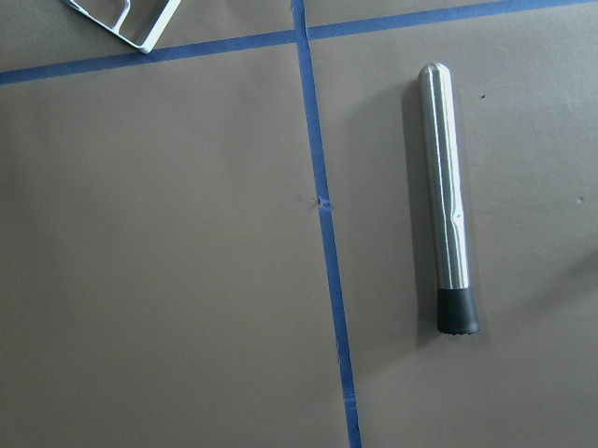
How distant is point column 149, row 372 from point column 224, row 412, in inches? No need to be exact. 3 in
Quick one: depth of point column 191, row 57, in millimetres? 344 mm
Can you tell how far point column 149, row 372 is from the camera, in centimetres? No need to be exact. 36 cm
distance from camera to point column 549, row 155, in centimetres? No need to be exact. 35 cm
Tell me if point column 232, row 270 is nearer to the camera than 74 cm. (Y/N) Y
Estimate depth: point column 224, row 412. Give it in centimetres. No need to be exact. 36 cm
